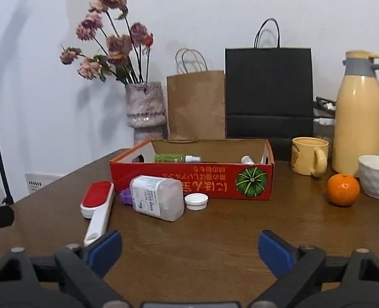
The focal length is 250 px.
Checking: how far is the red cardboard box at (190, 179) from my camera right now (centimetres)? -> Approximately 47.7 centimetres.
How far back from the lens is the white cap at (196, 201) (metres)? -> Approximately 0.437 metres.
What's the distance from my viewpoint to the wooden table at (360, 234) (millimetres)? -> Approximately 306 millimetres.
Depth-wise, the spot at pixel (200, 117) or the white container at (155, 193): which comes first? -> The white container at (155, 193).
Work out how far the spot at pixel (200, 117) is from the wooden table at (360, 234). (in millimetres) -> Approximately 585 millimetres.
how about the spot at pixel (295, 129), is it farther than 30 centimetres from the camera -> Yes.
